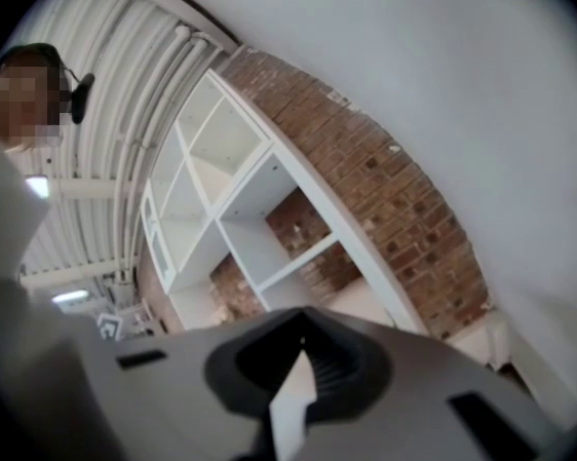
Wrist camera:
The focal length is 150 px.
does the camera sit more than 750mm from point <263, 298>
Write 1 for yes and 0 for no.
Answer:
0
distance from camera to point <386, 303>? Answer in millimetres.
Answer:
238mm
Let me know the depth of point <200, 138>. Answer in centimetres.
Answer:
49.4cm
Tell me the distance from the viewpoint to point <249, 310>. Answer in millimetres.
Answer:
856mm
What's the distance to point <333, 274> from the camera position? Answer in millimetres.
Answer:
601mm
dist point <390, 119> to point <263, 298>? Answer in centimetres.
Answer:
65.5cm
